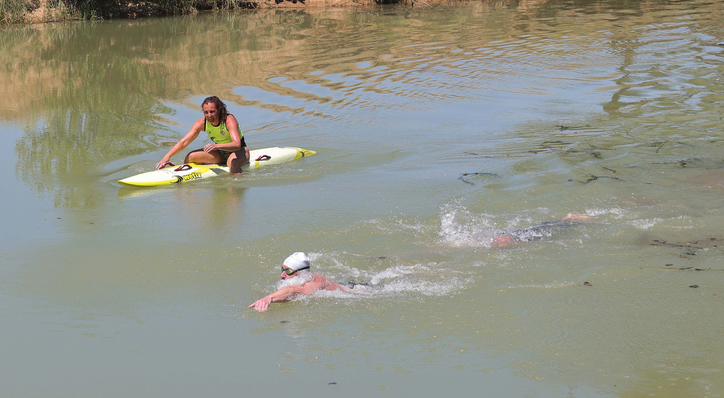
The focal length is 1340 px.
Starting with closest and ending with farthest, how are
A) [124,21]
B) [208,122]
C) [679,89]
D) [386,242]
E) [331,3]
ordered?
[386,242] < [208,122] < [679,89] < [124,21] < [331,3]

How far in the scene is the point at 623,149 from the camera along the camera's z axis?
1746cm

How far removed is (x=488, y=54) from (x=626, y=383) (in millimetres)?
25354

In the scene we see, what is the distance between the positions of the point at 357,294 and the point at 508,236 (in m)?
2.27

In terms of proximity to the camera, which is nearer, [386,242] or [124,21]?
[386,242]

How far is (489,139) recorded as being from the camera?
63.6 ft

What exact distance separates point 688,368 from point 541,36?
1172 inches

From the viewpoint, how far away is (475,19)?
45.4 m

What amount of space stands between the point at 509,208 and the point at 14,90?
1591 centimetres

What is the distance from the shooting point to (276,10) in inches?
2126

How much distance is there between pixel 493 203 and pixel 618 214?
5.34 feet

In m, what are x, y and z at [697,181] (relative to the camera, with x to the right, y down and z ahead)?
(3.69, -0.19, 14.78)

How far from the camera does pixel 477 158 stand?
58.3 ft

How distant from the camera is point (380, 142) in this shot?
65.4 feet

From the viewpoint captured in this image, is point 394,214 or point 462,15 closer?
point 394,214

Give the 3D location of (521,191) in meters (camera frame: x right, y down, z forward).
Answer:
(1.77, -0.08, 14.92)

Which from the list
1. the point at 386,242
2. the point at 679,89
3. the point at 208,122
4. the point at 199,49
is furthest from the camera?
the point at 199,49

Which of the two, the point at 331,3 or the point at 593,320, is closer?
the point at 593,320

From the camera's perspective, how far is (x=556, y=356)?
8.67 metres

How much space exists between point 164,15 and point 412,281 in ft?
134

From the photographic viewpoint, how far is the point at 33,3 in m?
45.6

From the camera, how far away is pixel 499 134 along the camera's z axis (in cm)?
1977

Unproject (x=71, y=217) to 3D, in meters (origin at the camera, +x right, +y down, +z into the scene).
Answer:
(-3.09, 0.19, 14.28)
